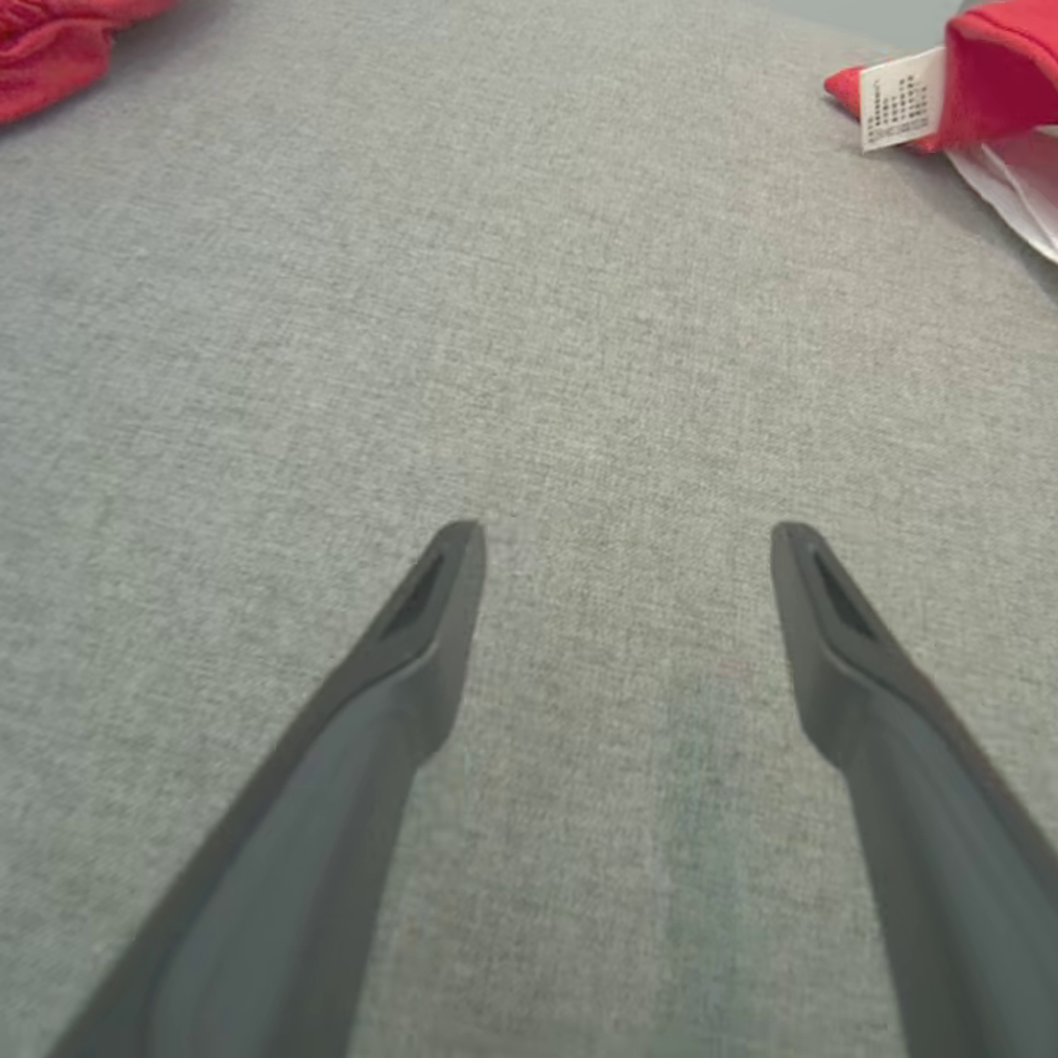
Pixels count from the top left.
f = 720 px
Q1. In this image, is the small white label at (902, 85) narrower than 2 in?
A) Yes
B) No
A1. A

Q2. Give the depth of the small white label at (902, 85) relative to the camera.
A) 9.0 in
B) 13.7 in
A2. A

